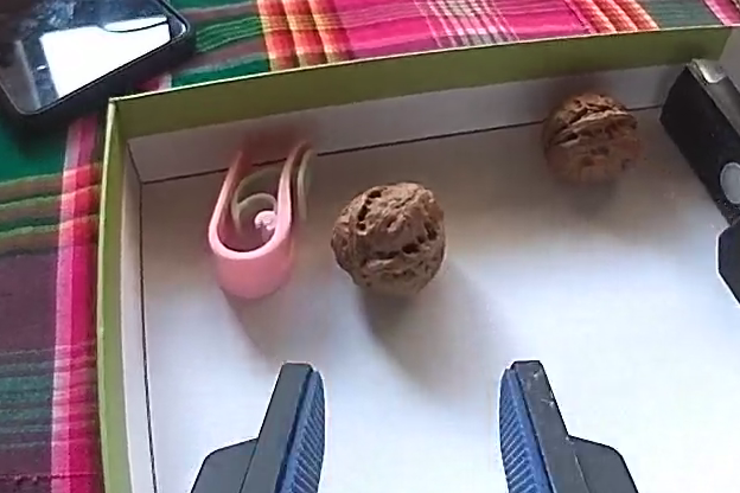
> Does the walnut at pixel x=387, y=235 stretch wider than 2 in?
Nope
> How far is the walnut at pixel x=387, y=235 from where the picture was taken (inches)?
About 7.0 in
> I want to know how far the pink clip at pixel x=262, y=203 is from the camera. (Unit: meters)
About 0.198 m
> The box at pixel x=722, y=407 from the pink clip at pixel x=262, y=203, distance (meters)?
About 0.137 m
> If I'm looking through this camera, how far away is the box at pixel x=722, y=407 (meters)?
About 0.177 m
